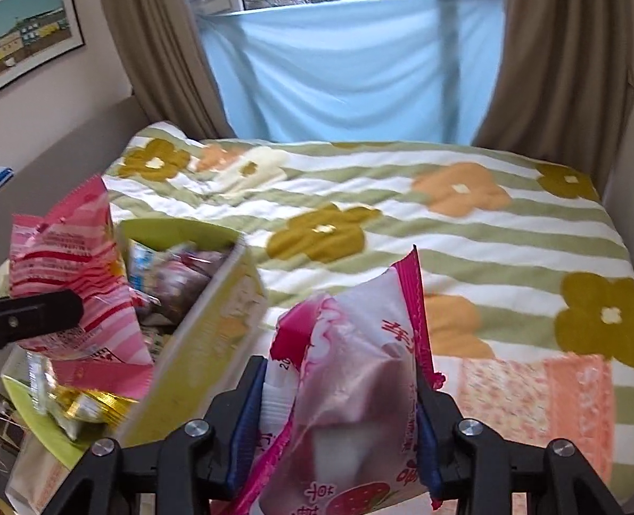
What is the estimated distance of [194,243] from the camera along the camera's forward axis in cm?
40.0

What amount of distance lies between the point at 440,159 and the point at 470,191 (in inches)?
6.99

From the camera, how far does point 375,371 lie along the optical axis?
0.082 meters

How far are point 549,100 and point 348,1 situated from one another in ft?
2.836

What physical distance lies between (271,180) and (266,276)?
17.32 inches

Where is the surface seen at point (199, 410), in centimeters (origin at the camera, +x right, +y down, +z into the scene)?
(-12.3, 15.6, 29.6)

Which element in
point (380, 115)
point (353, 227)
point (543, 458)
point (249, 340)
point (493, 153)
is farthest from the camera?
point (380, 115)

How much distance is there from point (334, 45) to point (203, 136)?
0.760m

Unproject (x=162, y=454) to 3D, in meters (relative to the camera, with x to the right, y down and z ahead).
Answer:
(-0.038, 0.047, 0.062)

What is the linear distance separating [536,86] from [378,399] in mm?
1228

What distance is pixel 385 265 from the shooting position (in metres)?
0.693

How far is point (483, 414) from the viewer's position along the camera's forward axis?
0.890 ft

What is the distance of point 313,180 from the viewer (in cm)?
102.5

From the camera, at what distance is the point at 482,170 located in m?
0.906

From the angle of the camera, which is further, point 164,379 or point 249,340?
point 249,340

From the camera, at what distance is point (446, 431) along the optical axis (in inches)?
2.86

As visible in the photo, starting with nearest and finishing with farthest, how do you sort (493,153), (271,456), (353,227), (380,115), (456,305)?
(271,456) < (456,305) < (353,227) < (493,153) < (380,115)

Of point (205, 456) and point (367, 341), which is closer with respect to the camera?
point (205, 456)

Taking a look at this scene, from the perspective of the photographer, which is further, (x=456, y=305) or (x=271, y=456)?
(x=456, y=305)

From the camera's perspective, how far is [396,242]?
746mm

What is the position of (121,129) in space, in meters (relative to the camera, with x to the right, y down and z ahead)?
(-0.948, -0.636, 1.287)

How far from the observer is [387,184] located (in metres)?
0.936

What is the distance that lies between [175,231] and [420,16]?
124.2cm
